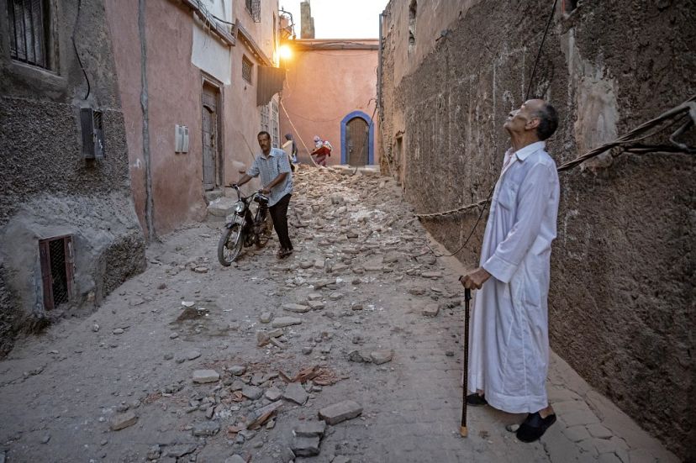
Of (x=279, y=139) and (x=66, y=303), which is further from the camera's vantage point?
(x=279, y=139)

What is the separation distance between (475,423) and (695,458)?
1.00 meters

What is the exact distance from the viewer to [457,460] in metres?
2.40

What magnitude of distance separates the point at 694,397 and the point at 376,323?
8.43ft

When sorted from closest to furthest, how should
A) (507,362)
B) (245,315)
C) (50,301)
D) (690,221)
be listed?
(690,221) < (507,362) < (50,301) < (245,315)

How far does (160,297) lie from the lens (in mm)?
4816

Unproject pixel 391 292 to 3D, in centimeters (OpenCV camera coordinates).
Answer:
(47, 65, 515)

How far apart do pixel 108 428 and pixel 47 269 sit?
1.66 metres

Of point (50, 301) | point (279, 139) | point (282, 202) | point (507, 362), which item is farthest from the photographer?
point (279, 139)

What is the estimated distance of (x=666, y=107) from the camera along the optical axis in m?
2.26

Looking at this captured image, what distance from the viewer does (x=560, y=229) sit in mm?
3234

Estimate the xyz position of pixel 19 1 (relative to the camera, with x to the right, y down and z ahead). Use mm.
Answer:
(-2640, -1853, 3842)

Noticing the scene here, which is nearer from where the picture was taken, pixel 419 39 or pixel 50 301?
pixel 50 301

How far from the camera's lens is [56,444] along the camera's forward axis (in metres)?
2.53

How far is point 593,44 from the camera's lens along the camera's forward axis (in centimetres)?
286

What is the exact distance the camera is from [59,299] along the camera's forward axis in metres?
3.89

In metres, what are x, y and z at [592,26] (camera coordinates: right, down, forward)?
(1.46, -1.23, 2.86)

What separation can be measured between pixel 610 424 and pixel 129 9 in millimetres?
6650

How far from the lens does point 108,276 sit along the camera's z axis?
4566 mm

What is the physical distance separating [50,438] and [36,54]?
316cm

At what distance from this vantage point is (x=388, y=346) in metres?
3.79

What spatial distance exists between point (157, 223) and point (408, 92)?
16.5ft

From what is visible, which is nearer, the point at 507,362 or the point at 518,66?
the point at 507,362
